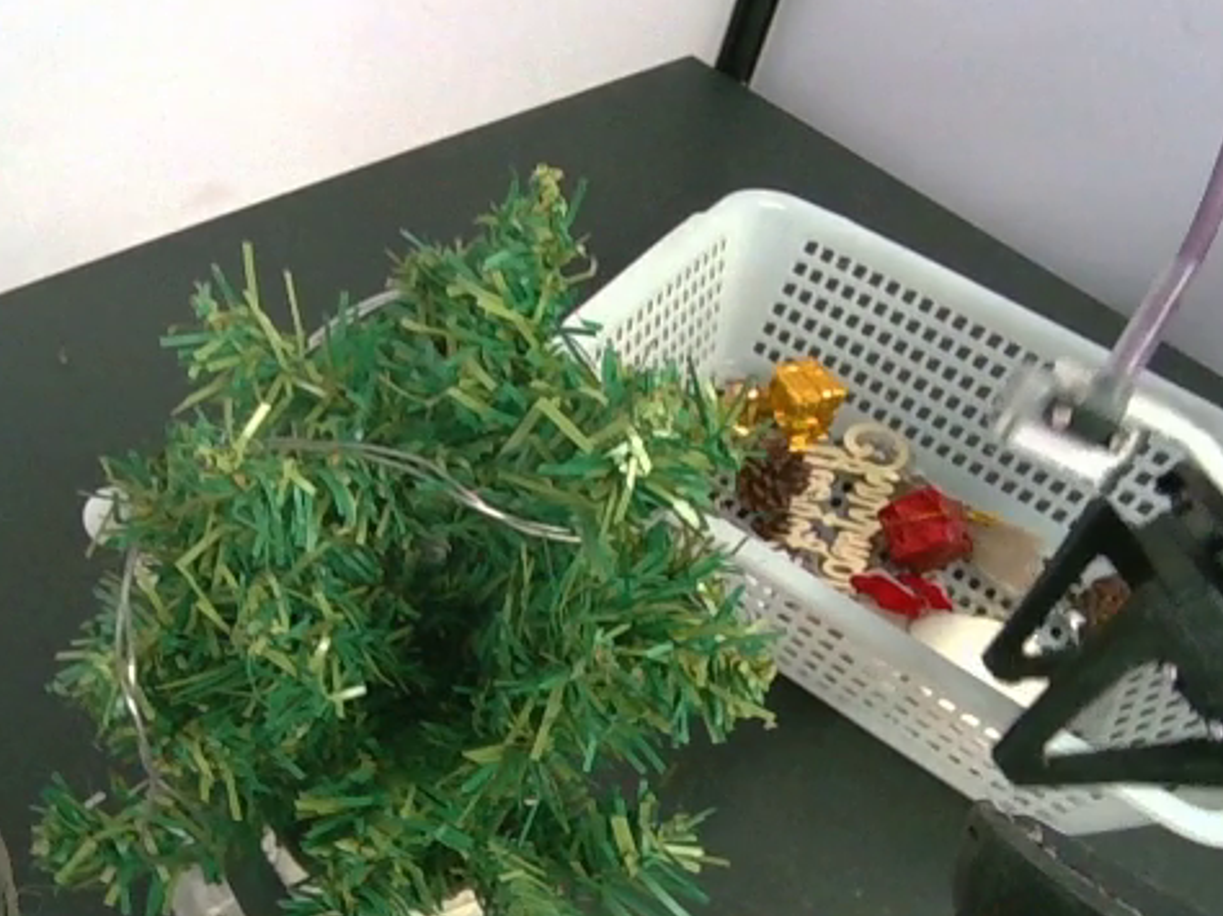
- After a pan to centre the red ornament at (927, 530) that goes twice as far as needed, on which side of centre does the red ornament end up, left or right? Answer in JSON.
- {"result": "left"}
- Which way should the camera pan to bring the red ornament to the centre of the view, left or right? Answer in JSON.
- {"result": "right"}
